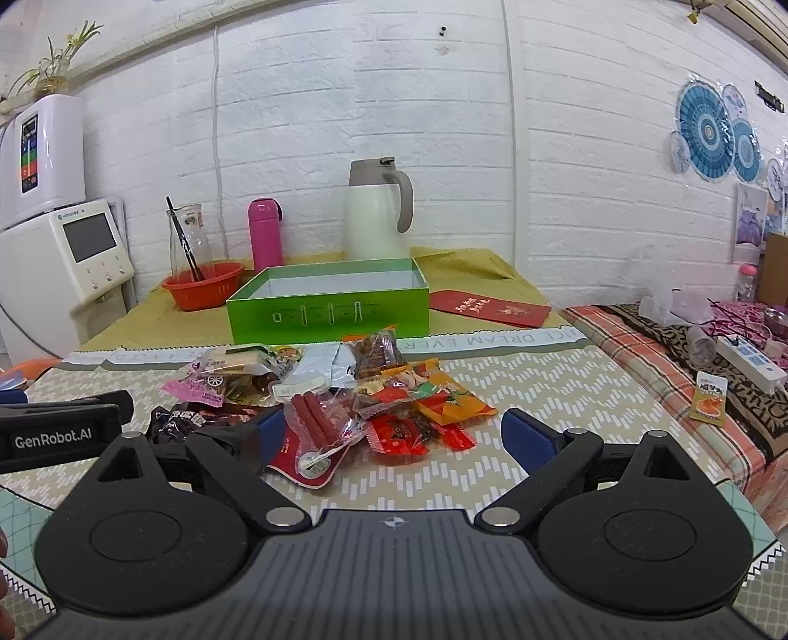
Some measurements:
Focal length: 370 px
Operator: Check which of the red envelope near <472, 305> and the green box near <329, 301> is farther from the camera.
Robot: The red envelope.
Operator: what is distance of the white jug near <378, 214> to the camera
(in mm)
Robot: 647 mm.
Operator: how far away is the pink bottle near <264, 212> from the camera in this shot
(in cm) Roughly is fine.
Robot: 66 cm.
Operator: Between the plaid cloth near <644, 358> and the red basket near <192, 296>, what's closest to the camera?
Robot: The plaid cloth.
